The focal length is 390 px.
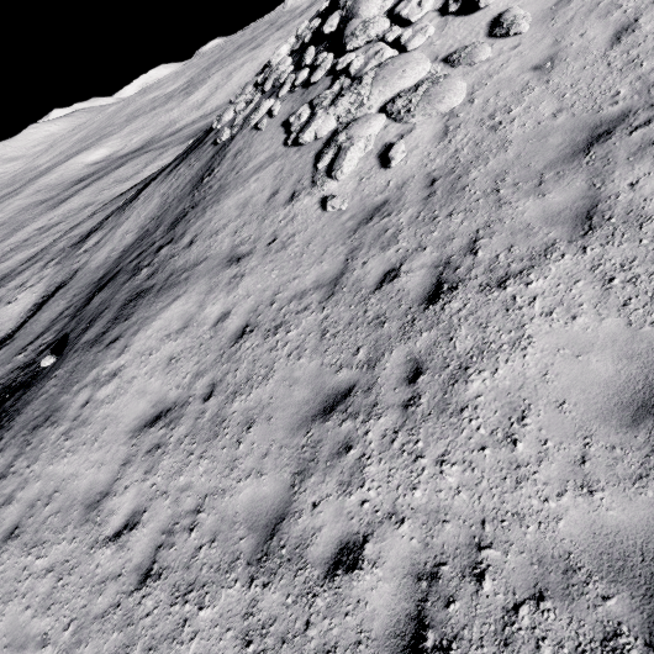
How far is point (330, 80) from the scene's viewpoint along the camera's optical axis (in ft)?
40.6

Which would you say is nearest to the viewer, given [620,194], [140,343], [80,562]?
[620,194]

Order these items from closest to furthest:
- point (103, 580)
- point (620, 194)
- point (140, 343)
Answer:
point (620, 194)
point (103, 580)
point (140, 343)

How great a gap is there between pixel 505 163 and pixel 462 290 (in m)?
2.74

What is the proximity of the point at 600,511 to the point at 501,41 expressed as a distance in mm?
9312

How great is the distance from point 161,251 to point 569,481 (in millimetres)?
13518

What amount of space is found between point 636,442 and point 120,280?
1551 centimetres

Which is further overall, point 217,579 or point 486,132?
point 486,132

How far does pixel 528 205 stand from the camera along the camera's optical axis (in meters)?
5.80

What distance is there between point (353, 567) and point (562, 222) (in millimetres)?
5132

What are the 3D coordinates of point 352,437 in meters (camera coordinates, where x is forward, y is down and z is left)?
(5.38, 1.48, -0.35)

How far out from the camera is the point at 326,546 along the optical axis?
188 inches

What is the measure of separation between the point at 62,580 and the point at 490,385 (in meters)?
7.41

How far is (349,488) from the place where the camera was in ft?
16.4

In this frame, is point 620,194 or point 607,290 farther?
point 620,194

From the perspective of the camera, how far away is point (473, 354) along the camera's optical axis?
5.00 meters

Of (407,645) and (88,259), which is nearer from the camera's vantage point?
(407,645)

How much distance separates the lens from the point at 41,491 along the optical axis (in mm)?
8520

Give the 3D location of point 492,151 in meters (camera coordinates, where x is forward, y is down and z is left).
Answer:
(6.97, -3.23, -3.05)

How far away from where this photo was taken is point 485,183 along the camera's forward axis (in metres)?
6.61

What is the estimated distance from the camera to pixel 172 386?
27.7 ft

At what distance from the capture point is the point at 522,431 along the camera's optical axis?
13.9ft

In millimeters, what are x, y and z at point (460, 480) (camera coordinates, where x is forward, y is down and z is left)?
(4333, 1674, -1474)
